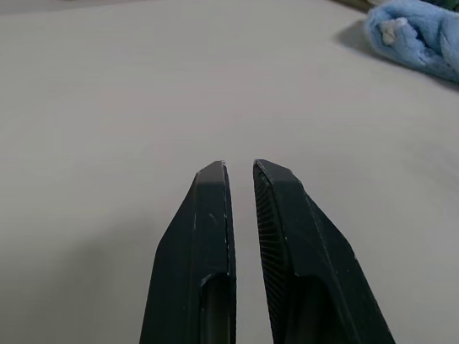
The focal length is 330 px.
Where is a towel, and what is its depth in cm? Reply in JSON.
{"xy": [433, 40], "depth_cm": 33.6}
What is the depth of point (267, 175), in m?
0.081
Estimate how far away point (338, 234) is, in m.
0.067
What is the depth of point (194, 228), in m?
0.066
